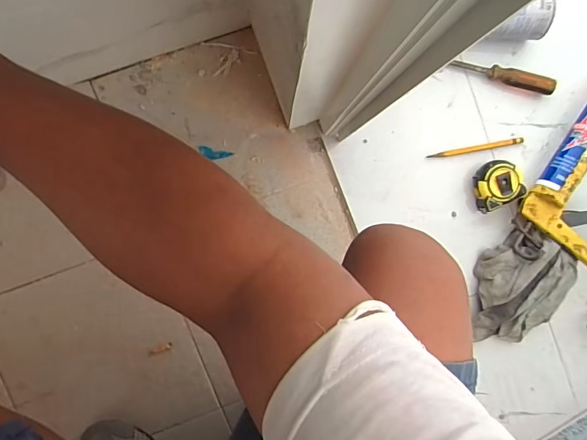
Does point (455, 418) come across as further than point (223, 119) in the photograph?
No

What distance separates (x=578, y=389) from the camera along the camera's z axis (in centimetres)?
68.3

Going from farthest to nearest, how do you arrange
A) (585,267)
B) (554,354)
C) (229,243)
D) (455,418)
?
(554,354) → (585,267) → (229,243) → (455,418)

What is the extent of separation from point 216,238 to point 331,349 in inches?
3.40

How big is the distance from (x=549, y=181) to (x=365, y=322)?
0.56 m

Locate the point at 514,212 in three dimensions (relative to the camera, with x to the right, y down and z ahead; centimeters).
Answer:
(34.4, -1.2, 65.6)

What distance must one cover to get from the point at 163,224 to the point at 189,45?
0.50m

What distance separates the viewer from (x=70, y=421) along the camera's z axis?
685 mm

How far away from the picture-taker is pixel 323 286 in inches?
8.94

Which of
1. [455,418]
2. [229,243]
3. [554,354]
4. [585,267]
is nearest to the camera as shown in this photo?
[455,418]

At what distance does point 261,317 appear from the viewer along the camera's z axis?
22.2cm

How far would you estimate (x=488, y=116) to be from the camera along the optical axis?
0.66 m

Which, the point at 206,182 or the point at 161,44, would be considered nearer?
the point at 206,182

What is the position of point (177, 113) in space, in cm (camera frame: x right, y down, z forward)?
(-17.9, -16.4, 66.5)

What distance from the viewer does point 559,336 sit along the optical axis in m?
0.68

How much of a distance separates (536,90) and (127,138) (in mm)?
625

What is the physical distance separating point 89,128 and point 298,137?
0.45 meters

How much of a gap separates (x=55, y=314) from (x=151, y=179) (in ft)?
1.84

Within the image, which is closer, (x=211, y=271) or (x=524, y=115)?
(x=211, y=271)

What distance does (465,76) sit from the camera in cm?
66.0

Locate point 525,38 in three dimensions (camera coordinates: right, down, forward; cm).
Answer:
(34.2, -26.8, 61.9)

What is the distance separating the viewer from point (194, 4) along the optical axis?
0.53m

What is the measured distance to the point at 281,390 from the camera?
195 mm
